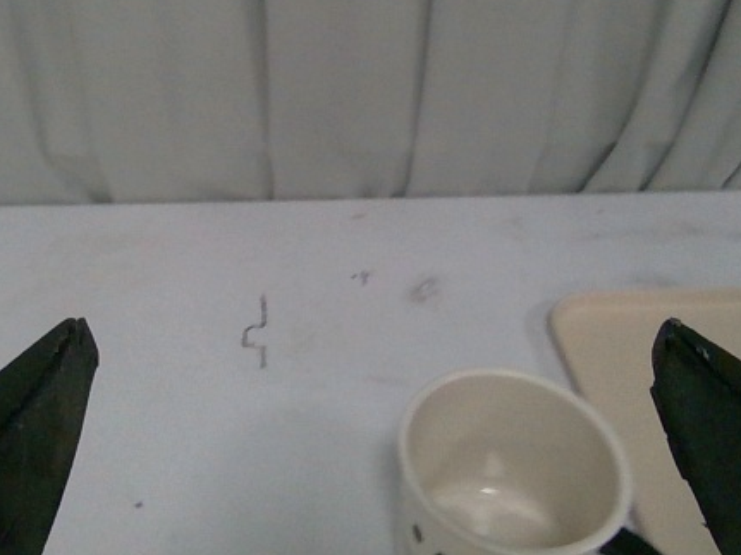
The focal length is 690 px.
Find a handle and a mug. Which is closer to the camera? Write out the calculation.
Handle: pixel (626, 548), depth ≈ 27.6 cm
Mug: pixel (514, 495), depth ≈ 36.4 cm
Comparison: 27.6 < 36.4
Closer: handle
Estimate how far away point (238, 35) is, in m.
0.503
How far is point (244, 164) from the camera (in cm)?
58.1
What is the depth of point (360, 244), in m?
0.559
